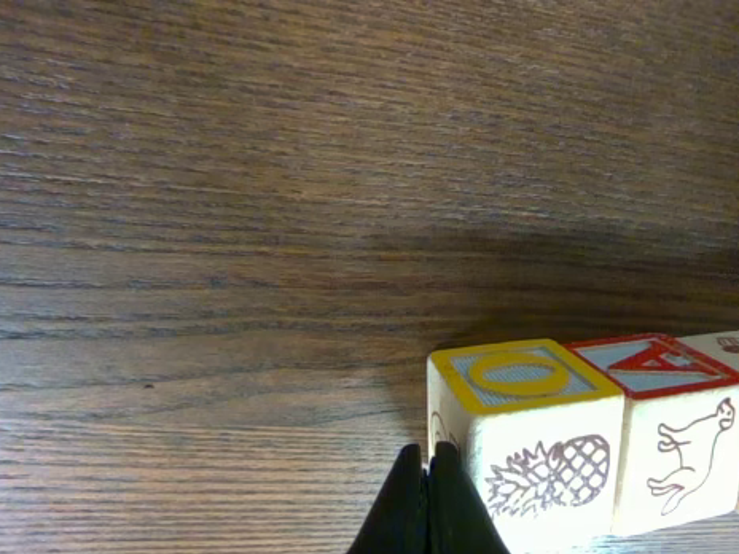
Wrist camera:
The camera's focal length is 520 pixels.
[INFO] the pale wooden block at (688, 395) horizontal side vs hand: right
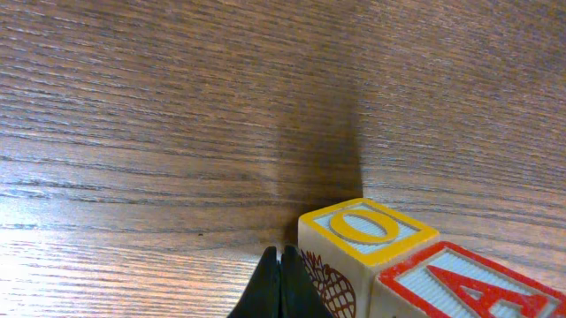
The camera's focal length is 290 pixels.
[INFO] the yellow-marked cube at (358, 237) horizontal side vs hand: right
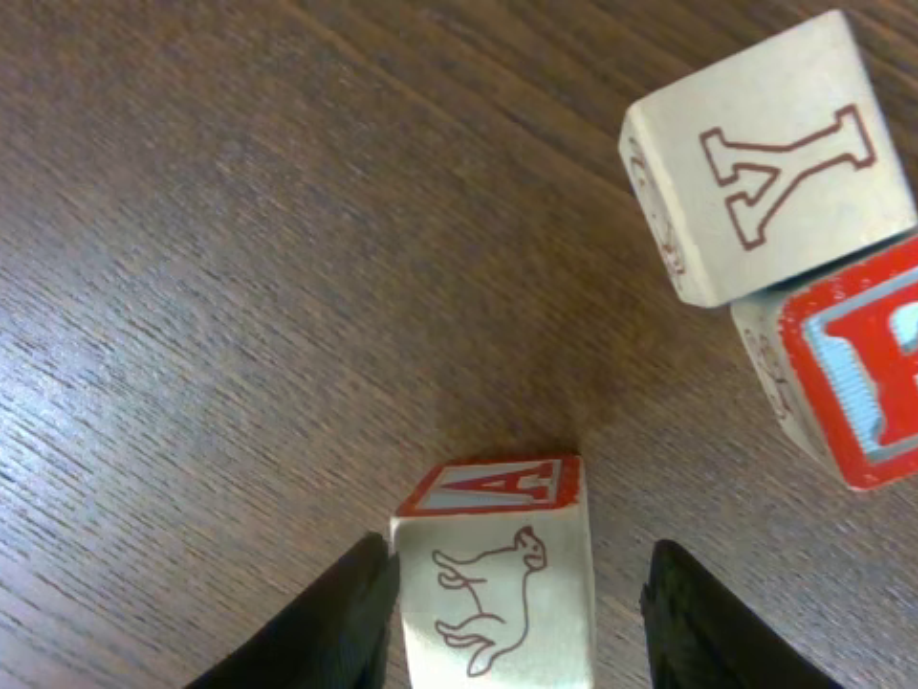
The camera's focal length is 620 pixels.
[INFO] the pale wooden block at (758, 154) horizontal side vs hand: right
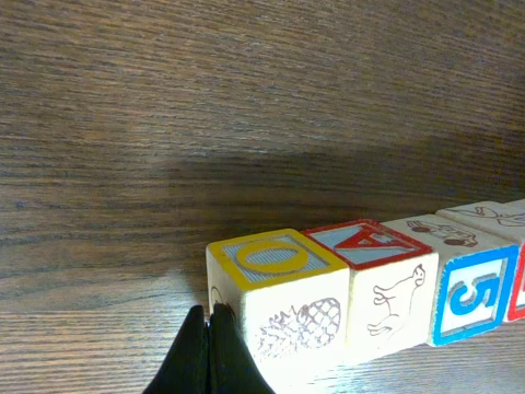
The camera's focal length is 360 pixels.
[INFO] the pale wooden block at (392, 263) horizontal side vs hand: right
